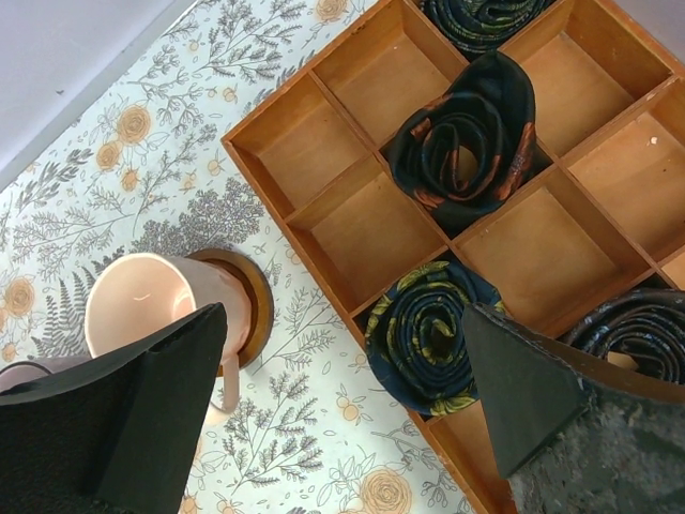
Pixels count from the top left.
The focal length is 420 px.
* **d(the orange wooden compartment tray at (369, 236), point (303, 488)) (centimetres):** 21
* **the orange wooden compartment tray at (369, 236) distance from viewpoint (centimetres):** 33
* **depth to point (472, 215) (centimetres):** 25
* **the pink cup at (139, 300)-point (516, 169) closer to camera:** point (516, 169)
